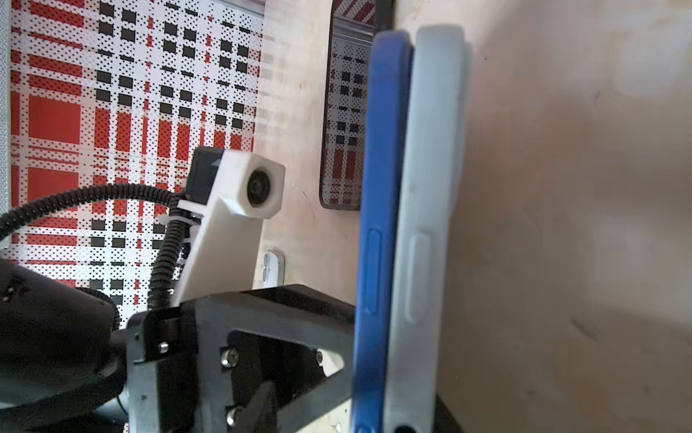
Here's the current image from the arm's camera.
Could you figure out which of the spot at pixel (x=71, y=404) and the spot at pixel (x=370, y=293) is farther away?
The spot at pixel (x=71, y=404)

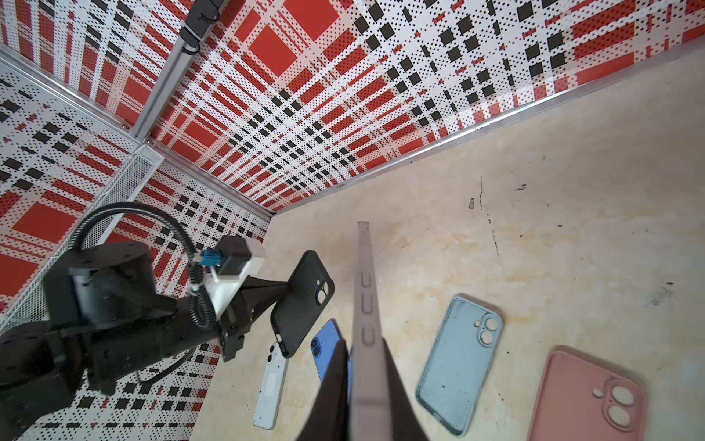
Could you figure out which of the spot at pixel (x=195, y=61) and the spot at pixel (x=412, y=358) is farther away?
The spot at pixel (x=195, y=61)

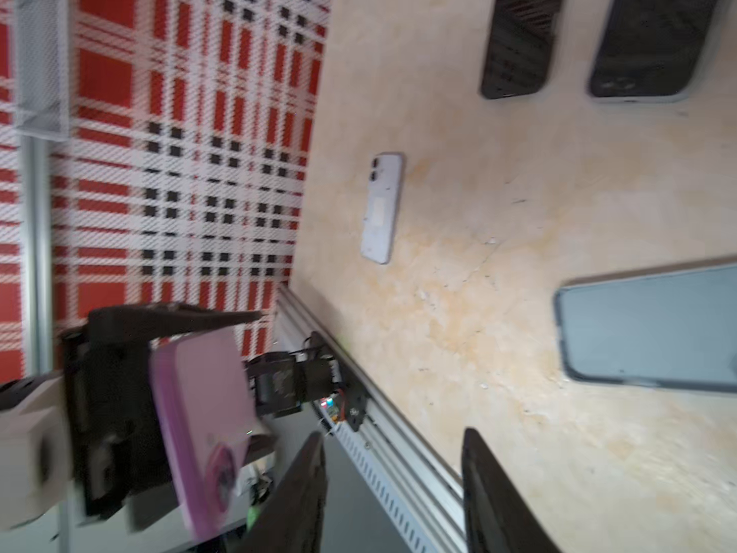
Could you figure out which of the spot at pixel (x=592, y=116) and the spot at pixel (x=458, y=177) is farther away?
The spot at pixel (x=458, y=177)

